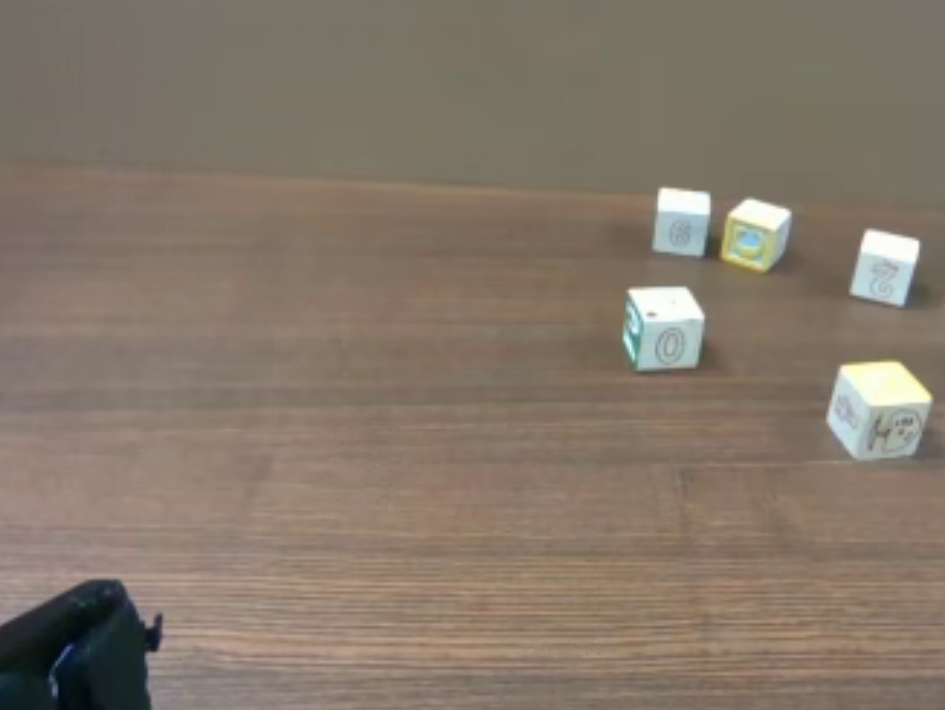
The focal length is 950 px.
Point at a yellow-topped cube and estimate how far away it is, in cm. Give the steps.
Pixel: (882, 404)
Opposite edges: (827, 410), (929, 410)
Span in the image = 929 − 827 = 102 px
Actual span ≈ 4.3 cm
Depth = focal length × actual span ÷ span in the image = 950 × 4.3 ÷ 102 = 40.0 cm
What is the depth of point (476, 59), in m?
0.584
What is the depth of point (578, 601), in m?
0.322
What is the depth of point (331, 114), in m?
0.595
